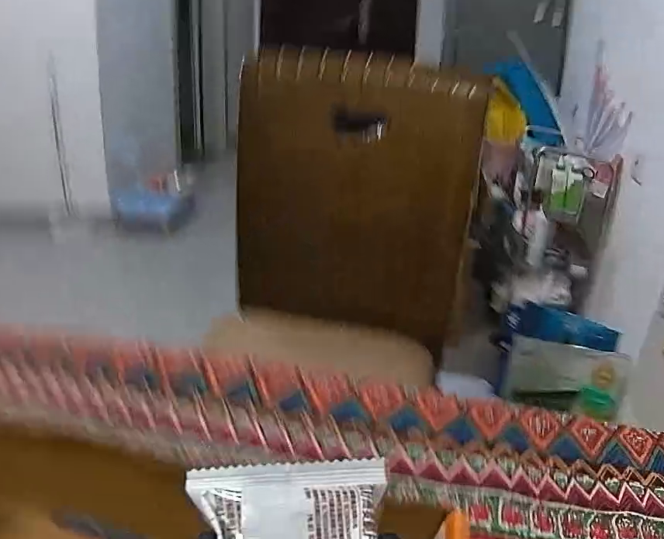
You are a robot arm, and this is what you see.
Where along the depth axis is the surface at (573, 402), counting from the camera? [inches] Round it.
Approximately 51 in.
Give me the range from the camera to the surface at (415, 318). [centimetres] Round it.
Approximately 95 cm.
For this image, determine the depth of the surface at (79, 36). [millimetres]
Approximately 2253 mm.
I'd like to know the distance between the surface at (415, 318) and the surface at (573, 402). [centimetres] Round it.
Approximately 60 cm.
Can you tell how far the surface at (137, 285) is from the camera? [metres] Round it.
Approximately 2.10 m.
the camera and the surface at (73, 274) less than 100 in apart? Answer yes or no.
Yes.
